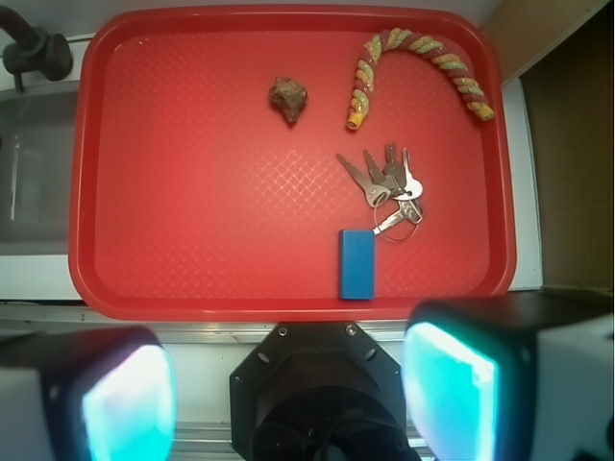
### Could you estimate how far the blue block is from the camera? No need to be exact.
roughly 281 mm

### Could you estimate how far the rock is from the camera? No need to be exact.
roughly 275 mm

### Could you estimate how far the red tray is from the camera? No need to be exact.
roughly 298 mm

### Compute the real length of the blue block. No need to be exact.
roughly 62 mm

